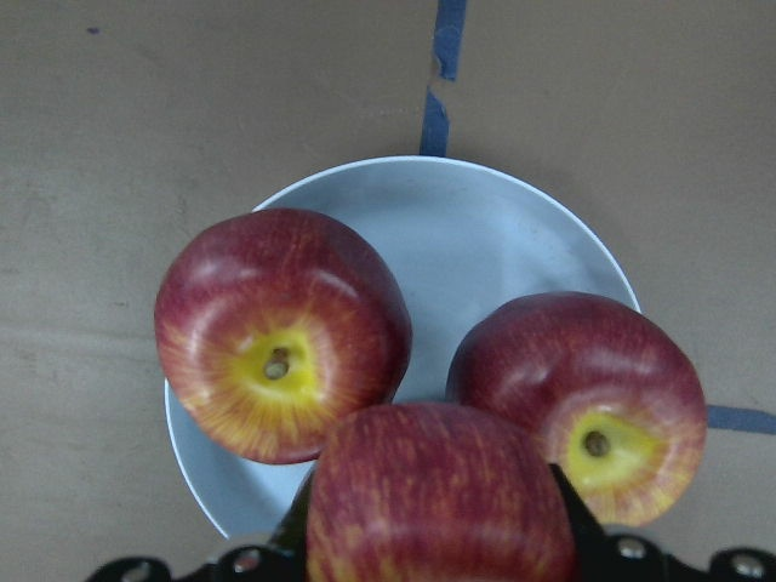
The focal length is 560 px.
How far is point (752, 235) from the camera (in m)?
0.219
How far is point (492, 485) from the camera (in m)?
0.114
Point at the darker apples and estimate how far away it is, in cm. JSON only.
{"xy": [281, 332], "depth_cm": 15.3}
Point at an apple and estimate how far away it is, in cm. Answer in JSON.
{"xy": [437, 497], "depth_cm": 11.0}
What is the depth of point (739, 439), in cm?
23.9
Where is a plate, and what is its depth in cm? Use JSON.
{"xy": [485, 243], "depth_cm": 21.3}
